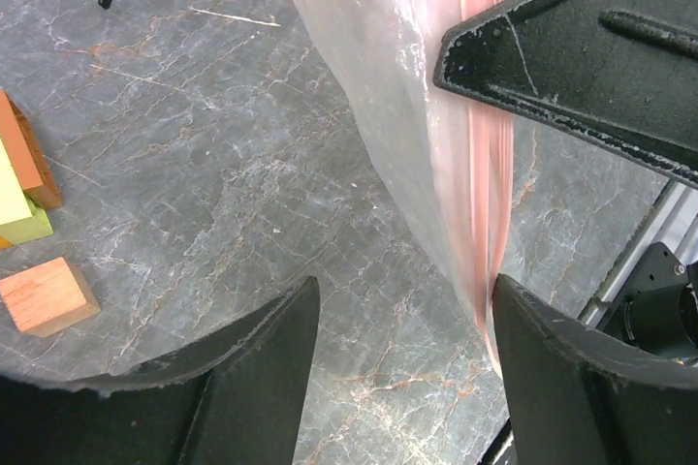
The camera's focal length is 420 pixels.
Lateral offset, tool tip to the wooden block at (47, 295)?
left 7.4 inches
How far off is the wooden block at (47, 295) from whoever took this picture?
8.5 inches
